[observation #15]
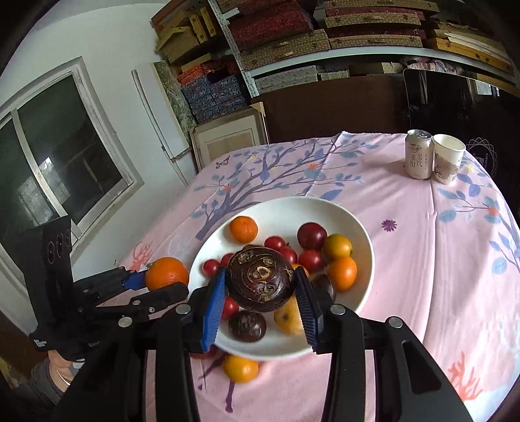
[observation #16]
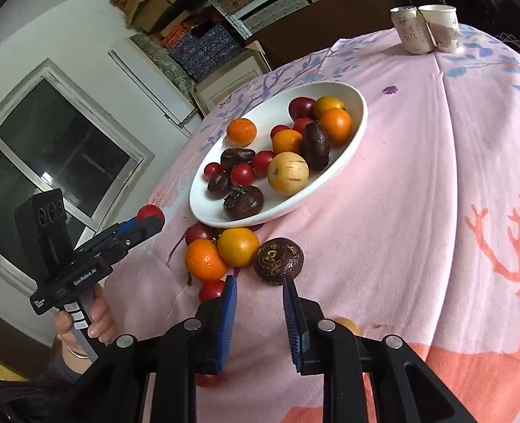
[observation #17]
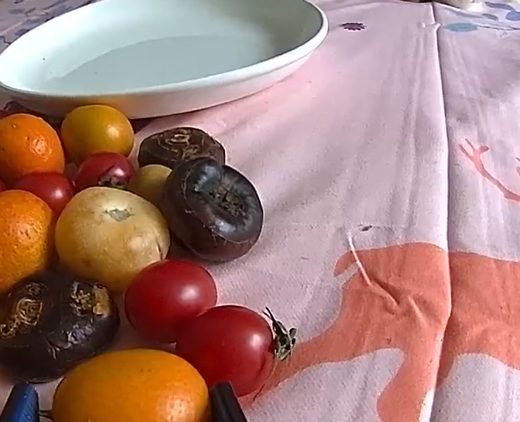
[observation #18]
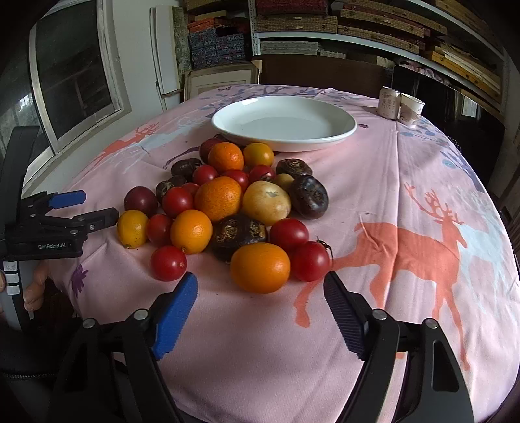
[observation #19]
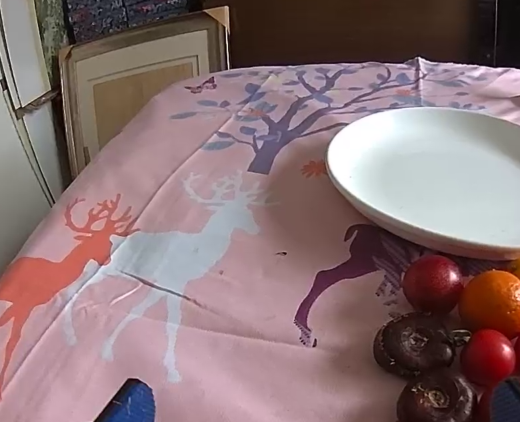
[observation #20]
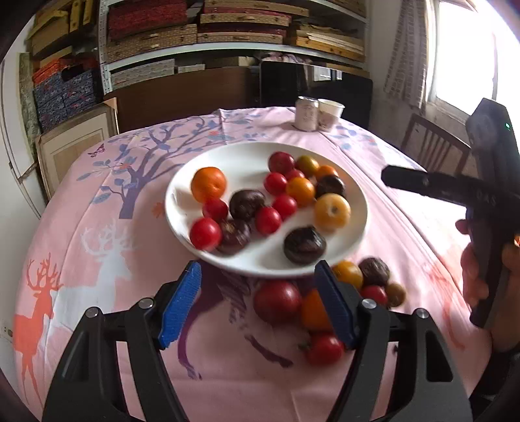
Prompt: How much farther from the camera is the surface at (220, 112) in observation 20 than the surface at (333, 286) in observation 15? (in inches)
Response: 15.0 inches

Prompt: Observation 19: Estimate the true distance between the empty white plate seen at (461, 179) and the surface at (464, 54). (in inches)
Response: 41.8 inches

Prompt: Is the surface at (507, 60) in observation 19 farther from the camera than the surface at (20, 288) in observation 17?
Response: Yes

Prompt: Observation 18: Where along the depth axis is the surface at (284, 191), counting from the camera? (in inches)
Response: 7.2 inches

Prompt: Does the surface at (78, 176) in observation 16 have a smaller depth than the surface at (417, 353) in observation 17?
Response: No

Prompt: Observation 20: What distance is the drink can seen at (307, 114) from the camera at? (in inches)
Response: 18.3 inches

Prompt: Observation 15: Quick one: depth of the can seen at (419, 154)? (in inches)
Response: 10.8 inches

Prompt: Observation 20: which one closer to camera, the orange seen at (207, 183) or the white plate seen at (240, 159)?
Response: The orange

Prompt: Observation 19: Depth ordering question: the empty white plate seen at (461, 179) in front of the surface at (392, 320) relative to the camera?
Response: No

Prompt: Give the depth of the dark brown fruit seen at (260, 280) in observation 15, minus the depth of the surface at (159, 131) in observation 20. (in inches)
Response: -14.5 inches

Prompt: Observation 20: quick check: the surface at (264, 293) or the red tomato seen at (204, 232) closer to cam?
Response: The surface at (264, 293)

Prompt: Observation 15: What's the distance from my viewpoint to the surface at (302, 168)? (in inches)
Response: 18.6 inches

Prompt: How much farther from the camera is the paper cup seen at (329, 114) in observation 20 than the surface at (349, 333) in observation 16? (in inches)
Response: 15.8 inches

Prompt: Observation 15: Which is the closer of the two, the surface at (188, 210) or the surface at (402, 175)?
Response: The surface at (402, 175)

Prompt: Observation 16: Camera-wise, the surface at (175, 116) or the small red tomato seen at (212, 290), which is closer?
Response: The small red tomato seen at (212, 290)

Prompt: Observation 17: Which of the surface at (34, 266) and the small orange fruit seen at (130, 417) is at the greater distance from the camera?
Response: The surface at (34, 266)

